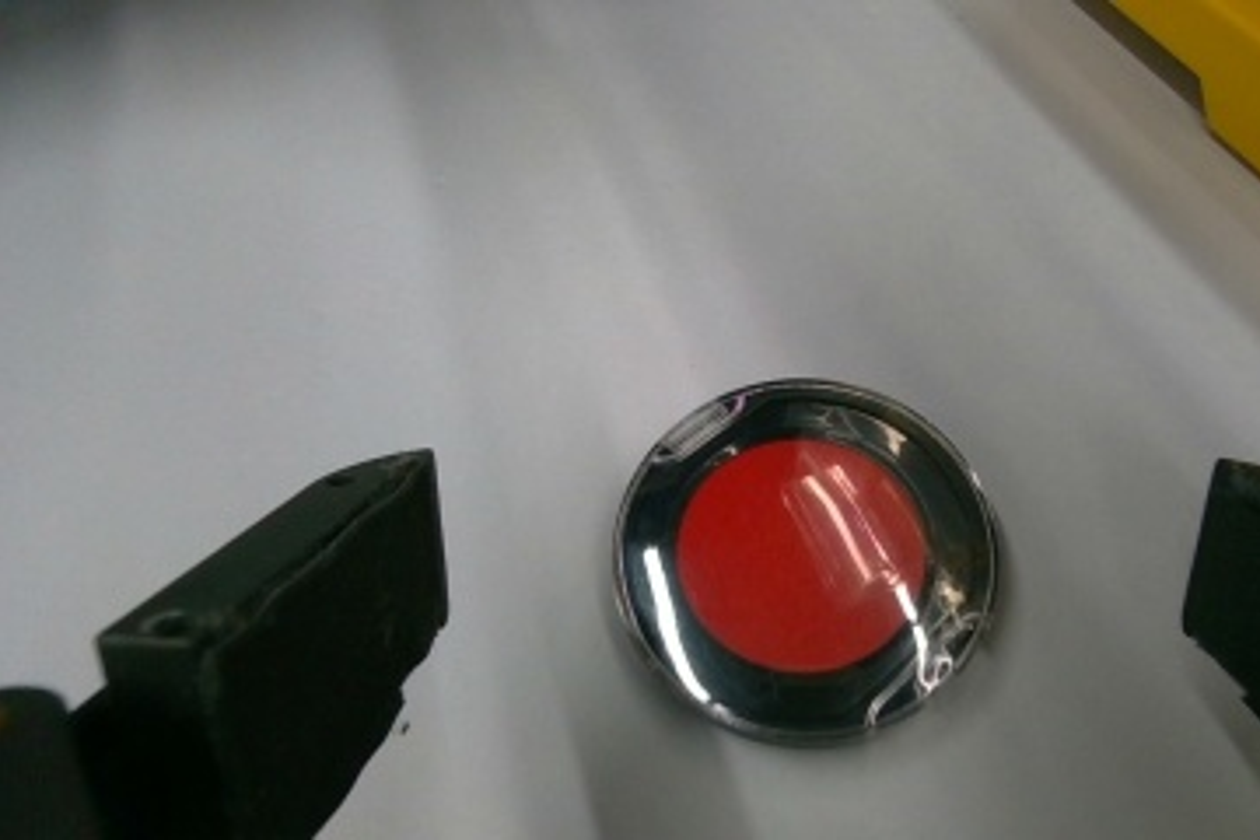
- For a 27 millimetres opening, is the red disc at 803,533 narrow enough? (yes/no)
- No.
